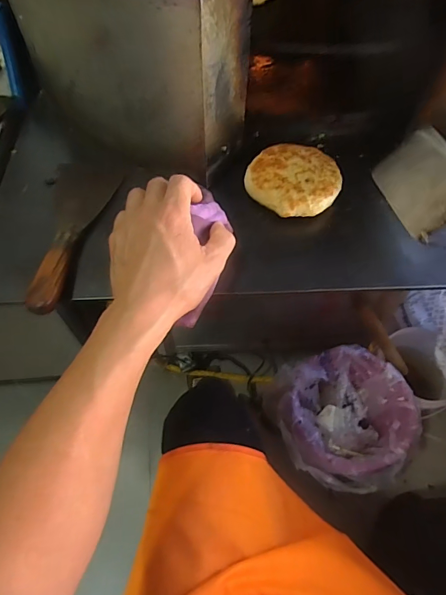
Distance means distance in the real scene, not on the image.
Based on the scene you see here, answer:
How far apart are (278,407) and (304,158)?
579mm

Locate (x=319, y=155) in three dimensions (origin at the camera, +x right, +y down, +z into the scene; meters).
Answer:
(0.105, -0.155, 0.433)

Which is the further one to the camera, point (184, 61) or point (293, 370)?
point (293, 370)

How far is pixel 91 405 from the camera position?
287 millimetres

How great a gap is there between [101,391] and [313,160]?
31.6cm

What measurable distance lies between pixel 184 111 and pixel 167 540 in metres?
0.455

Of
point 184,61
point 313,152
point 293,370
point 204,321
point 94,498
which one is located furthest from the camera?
point 204,321

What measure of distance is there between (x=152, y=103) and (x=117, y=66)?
43 millimetres

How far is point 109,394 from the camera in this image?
295 mm

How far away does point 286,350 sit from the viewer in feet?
3.538

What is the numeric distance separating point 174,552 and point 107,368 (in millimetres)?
267

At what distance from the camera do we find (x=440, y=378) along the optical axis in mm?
961

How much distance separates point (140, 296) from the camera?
322 millimetres

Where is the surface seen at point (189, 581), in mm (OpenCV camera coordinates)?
(-35, 300, 420)

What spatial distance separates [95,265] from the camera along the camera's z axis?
0.413 meters

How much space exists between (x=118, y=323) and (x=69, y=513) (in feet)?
0.450

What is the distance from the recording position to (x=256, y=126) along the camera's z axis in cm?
48.2

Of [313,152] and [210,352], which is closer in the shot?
[313,152]

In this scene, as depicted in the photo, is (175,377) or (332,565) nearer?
(332,565)

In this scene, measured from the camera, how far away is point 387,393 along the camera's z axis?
84.8 centimetres

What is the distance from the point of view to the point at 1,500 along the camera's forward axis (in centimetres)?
26.8

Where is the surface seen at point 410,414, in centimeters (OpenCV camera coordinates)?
(37.8, 23.7, 80.1)

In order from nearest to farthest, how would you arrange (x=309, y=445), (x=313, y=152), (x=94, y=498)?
(x=94, y=498) → (x=313, y=152) → (x=309, y=445)
